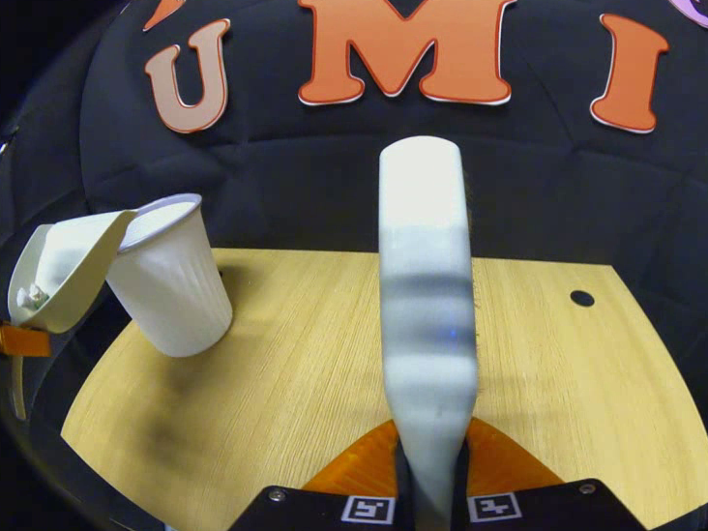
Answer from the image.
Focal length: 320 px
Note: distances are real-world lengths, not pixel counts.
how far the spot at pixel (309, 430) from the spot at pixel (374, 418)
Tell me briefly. About 82 millimeters apart.
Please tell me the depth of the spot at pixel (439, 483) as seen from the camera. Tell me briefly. I'd say 84 millimeters.
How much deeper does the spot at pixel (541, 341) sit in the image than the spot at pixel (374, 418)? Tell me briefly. 60 millimeters behind.
